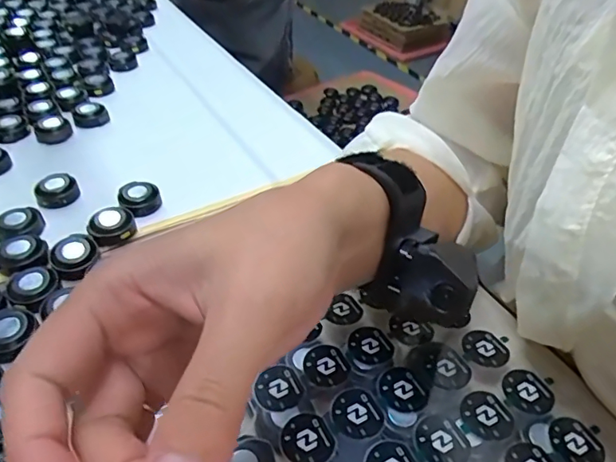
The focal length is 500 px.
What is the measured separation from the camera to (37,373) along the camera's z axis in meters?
0.133

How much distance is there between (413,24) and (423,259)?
235.4 centimetres

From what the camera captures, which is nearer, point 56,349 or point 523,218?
point 56,349

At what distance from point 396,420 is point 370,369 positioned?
0.092ft

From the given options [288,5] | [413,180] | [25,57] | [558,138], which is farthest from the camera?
[288,5]

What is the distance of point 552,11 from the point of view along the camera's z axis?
0.680 feet

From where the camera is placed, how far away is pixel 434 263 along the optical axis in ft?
0.690

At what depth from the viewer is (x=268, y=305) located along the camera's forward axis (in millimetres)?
147

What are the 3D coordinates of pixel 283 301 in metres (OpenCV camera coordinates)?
(-0.008, 0.021, 0.150)

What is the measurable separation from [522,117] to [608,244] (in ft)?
0.247

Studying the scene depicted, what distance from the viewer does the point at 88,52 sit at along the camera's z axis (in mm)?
519

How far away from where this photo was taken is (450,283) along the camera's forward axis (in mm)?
206

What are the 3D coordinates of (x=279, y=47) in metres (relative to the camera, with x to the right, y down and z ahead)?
(-0.059, -0.375, 1.013)

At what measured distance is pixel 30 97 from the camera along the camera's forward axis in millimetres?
452

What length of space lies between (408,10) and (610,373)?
2438 mm

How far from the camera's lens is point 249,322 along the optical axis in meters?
0.141

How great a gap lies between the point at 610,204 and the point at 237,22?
34.05 inches

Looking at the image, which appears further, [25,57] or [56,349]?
[25,57]

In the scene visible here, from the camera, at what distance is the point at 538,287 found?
0.227m

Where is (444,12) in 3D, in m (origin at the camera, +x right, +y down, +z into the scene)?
(0.642, -1.032, 2.371)

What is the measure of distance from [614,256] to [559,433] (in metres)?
0.094

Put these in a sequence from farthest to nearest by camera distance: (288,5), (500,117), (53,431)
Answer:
(288,5), (500,117), (53,431)

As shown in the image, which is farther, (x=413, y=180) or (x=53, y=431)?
(x=413, y=180)
